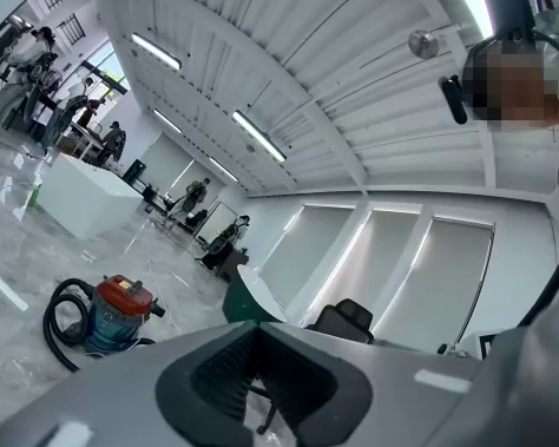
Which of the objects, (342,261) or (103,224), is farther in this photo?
(342,261)

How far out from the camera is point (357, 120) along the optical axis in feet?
6.679

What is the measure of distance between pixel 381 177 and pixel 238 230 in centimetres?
298.2

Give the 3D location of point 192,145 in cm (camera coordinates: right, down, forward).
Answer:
(-265.1, -250.5, 493.7)

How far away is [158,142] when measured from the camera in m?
4.431

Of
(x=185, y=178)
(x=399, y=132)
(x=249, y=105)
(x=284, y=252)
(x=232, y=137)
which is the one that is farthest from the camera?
(x=185, y=178)

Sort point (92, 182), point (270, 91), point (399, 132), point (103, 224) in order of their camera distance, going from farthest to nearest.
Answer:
point (270, 91) > point (399, 132) > point (103, 224) > point (92, 182)

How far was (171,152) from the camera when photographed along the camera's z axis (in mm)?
4670

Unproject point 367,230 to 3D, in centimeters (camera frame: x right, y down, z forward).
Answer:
(133.5, 9.5, 260.4)

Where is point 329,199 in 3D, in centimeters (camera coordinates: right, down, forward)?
(103.0, -48.7, 362.7)

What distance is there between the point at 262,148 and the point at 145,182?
3.778 meters

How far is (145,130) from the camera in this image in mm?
4206

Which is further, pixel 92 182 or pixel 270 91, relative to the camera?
pixel 270 91

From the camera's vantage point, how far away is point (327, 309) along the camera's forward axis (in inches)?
62.73

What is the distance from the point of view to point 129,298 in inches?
24.28

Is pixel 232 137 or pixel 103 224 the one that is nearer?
pixel 103 224

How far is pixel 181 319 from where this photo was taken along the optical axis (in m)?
1.422

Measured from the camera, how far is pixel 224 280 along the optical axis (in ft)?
13.038

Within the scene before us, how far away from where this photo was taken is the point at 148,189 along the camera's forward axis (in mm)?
4609

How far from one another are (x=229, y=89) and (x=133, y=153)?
12.662 feet

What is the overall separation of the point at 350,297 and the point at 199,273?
271.1cm

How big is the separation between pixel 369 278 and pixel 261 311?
142.4cm

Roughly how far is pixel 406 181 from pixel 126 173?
6695mm
